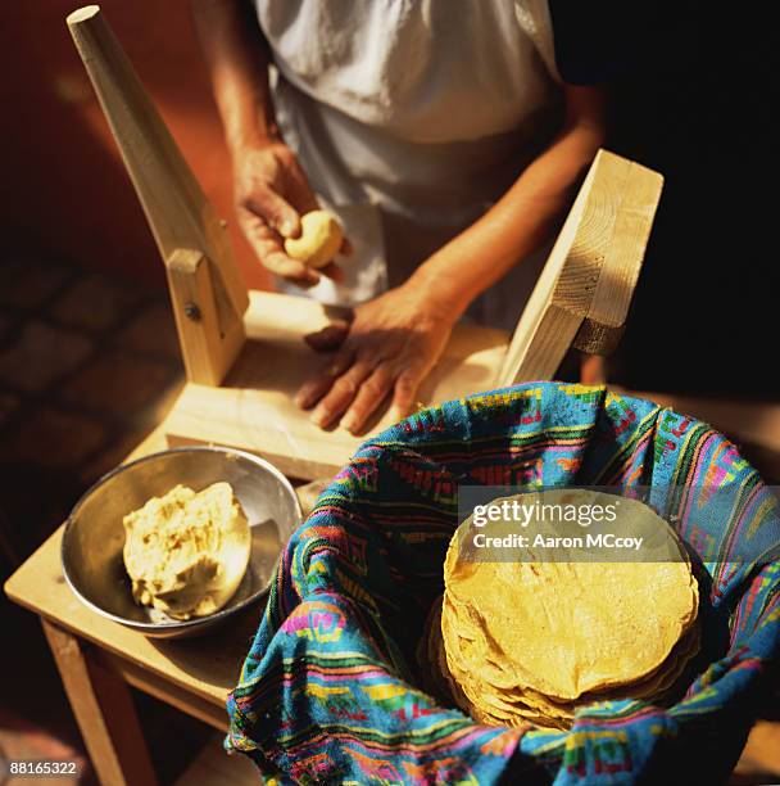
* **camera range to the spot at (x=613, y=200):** 86.7 cm
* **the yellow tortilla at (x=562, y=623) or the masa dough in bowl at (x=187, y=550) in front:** the yellow tortilla
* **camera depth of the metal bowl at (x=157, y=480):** 93.4 cm
